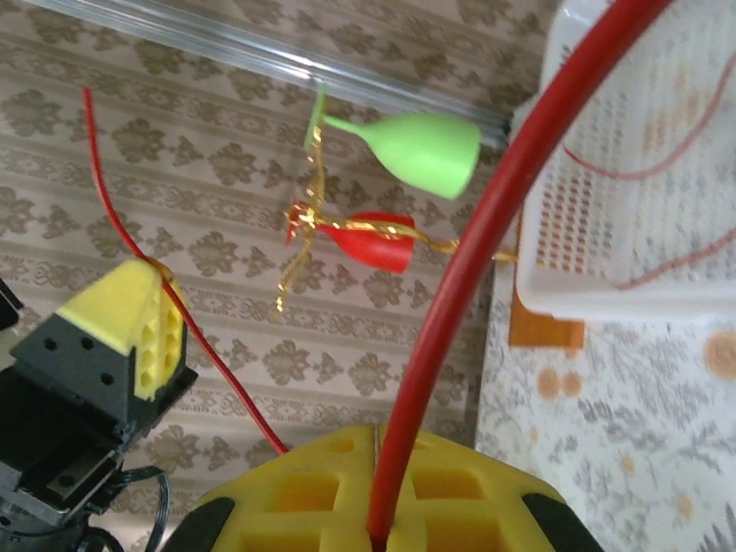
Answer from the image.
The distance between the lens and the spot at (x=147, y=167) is 65 centimetres.
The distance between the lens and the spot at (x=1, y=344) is 23 centimetres.
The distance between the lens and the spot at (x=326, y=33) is 65 centimetres.
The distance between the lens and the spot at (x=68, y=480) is 19 centimetres.
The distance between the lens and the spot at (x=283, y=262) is 69 centimetres.
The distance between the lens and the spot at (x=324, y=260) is 71 centimetres.
